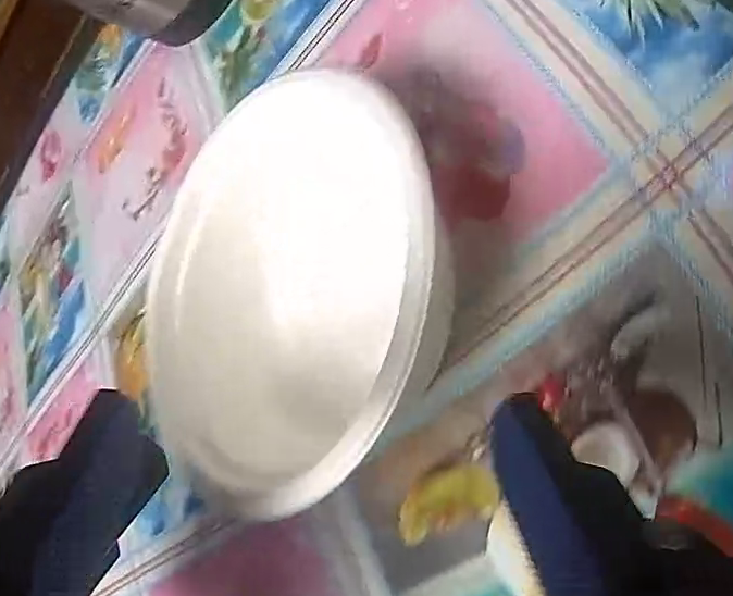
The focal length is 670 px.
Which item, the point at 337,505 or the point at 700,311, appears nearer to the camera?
the point at 700,311

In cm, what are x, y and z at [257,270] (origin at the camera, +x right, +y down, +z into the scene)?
(-3.8, -1.0, 23.4)

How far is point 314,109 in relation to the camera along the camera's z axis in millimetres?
188

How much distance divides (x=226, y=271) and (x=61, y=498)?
150 millimetres

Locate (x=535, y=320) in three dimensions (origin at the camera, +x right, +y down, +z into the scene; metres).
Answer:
(0.045, 0.006, 0.174)

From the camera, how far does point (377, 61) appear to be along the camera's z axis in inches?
9.21

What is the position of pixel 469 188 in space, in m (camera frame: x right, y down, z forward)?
(0.031, -0.032, 0.196)

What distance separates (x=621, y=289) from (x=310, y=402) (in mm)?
105

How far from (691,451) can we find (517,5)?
0.458 ft

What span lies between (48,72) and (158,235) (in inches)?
40.49

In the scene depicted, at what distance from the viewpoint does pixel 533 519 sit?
103mm

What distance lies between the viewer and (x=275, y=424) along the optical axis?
210 millimetres

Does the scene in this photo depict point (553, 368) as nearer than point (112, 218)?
Yes

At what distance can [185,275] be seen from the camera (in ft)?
0.76

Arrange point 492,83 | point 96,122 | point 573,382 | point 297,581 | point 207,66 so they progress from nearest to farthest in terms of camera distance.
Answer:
point 573,382
point 492,83
point 297,581
point 207,66
point 96,122

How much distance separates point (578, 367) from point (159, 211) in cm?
24.4

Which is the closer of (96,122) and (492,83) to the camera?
(492,83)

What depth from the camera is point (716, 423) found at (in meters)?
0.14

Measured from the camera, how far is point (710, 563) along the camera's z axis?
0.08 metres

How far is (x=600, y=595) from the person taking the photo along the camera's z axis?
77 mm

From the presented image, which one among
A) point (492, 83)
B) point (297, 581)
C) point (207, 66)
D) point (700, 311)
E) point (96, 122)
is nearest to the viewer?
point (700, 311)

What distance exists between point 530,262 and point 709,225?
51 millimetres

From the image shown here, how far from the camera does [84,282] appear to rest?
39.4 centimetres
